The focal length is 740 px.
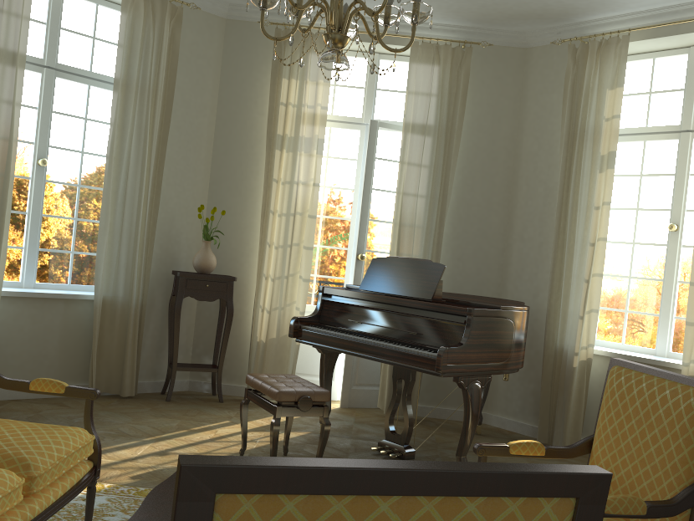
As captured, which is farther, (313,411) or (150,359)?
(150,359)

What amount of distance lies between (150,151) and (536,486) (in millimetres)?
5730

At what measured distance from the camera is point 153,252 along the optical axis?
663cm

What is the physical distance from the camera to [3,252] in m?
5.62

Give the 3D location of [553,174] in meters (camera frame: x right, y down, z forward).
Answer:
(1.82, -0.76, 6.52)

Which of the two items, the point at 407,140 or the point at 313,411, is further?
the point at 407,140

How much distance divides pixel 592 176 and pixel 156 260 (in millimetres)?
3818

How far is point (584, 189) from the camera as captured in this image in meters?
6.11

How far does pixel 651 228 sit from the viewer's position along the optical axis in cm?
615

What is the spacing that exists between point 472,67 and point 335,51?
14.3 feet

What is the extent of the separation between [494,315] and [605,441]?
1909 millimetres

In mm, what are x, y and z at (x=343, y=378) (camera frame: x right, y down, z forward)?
(-34, 1097, 6882)

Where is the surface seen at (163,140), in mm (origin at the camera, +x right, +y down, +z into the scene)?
(-1580, -1029, 6432)

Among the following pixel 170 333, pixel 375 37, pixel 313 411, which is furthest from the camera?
pixel 170 333

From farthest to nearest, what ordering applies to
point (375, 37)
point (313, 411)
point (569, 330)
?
point (569, 330) > point (313, 411) > point (375, 37)

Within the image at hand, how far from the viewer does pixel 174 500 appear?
1.00 m

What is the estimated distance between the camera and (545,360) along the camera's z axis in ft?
20.2

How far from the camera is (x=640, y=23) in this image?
5.99 metres

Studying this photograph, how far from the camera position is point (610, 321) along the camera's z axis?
20.8ft

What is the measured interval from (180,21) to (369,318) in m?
3.17

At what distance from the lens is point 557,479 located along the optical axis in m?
1.12

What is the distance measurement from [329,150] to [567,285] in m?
2.61
